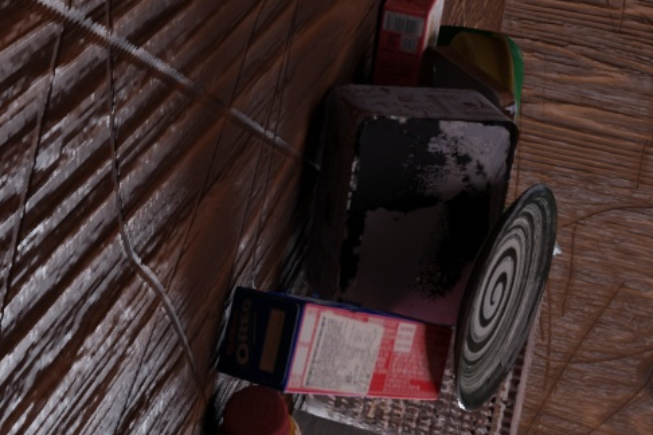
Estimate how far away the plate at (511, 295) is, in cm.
92.7
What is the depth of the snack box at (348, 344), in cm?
81.8
